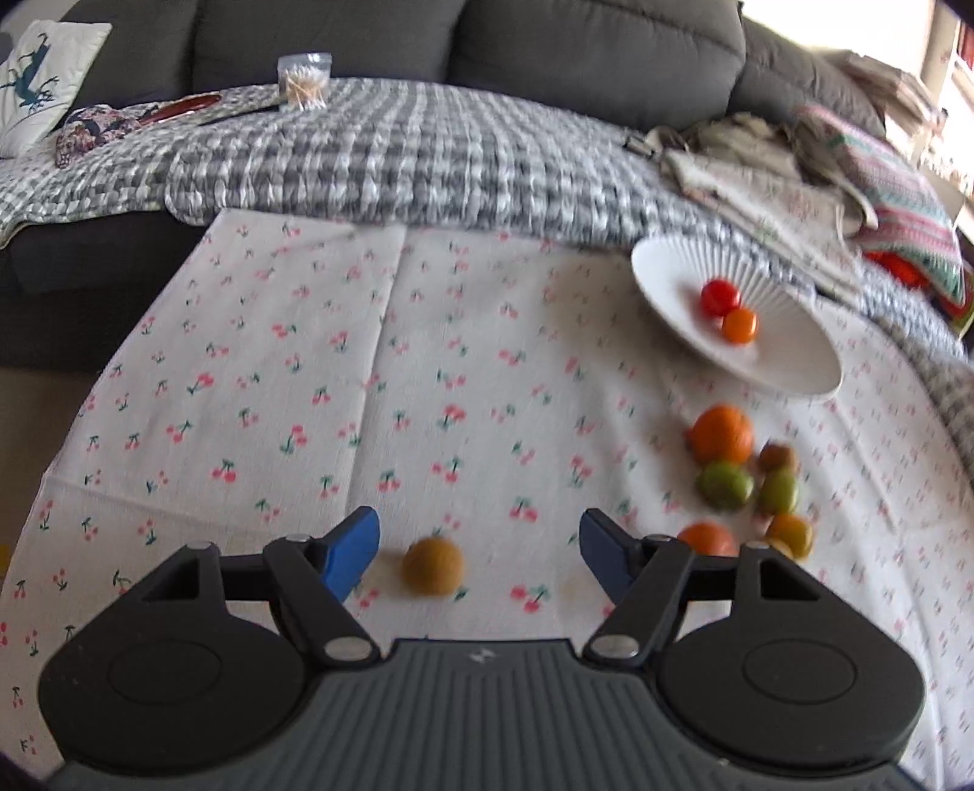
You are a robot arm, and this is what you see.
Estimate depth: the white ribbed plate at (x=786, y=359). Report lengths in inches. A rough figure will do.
13 inches.
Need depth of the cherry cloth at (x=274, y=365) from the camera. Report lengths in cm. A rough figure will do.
26 centimetres.
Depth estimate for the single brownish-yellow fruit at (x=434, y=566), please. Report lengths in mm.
177 millimetres.
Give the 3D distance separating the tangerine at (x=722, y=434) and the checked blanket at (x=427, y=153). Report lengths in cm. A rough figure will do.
36 centimetres.
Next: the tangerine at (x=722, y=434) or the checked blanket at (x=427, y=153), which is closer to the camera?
The tangerine.
